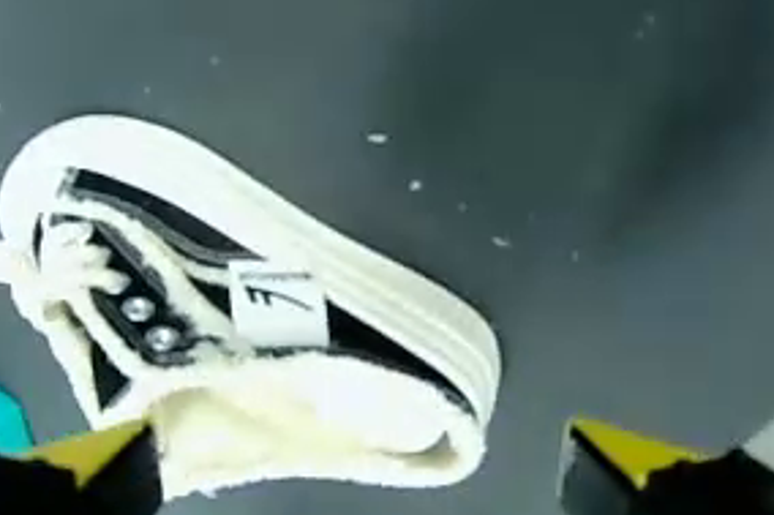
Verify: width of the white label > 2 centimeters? Yes
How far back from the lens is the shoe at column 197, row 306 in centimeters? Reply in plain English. 20 centimeters or so.
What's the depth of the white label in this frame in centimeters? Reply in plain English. I'd estimate 20 centimeters.
